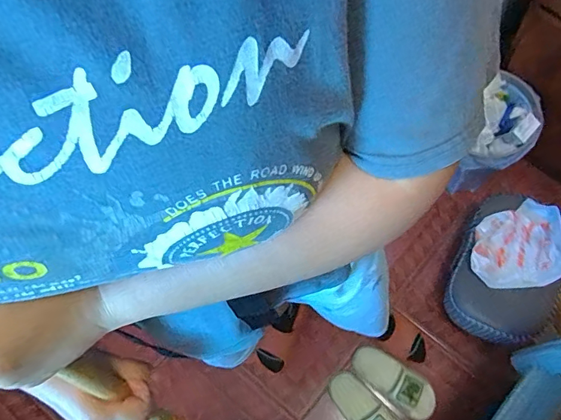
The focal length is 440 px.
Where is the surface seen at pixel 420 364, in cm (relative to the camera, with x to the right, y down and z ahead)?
(38.5, 42.5, 112.5)

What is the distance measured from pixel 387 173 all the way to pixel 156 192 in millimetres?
115

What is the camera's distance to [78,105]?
165mm

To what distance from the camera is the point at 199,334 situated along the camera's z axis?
435 millimetres

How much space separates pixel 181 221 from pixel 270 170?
0.145ft

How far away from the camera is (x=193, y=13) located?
0.502 feet

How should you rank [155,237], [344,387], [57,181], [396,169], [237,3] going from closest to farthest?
[237,3] → [57,181] → [155,237] → [396,169] → [344,387]

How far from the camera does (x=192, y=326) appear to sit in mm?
416

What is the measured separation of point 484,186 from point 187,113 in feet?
4.187

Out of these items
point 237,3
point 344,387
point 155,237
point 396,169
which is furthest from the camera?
point 344,387

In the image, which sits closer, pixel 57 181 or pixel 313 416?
pixel 57 181

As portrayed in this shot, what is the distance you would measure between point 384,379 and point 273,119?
1034mm

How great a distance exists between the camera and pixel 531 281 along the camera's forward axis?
37.21 inches

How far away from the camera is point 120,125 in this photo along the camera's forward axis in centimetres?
16.9

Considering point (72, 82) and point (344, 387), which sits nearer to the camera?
point (72, 82)

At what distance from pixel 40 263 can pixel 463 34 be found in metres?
0.210

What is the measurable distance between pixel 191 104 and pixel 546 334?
1.021 m

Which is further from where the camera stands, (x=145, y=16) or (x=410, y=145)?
(x=410, y=145)

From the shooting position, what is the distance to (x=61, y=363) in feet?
0.925

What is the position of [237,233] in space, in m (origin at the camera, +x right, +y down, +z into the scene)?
(-0.018, 0.012, 0.208)

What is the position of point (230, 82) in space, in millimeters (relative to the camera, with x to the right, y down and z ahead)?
(-16, -44, 165)

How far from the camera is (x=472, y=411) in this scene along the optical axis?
102.6 centimetres

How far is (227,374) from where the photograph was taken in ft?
3.795
